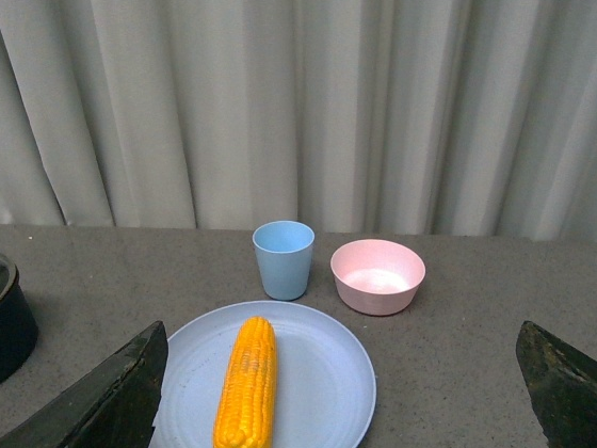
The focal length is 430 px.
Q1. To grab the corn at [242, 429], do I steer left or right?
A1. left

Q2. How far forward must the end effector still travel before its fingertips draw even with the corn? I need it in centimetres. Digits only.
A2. 13.9

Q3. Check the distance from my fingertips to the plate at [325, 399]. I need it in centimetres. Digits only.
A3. 34.4

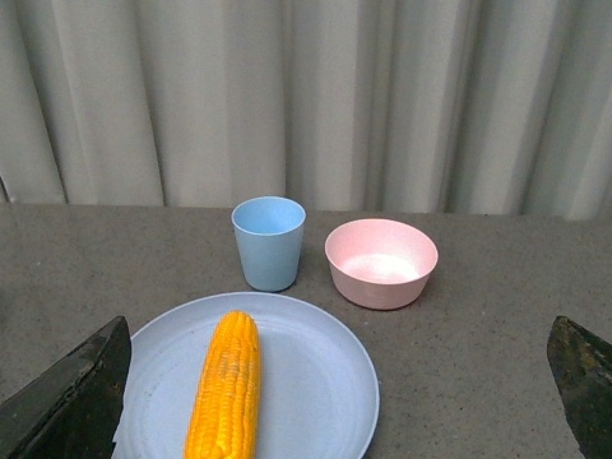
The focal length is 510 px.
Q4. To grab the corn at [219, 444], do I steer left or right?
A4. left

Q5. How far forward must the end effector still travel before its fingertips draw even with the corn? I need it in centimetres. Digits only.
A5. 14.0

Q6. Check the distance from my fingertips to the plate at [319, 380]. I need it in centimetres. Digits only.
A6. 36.3

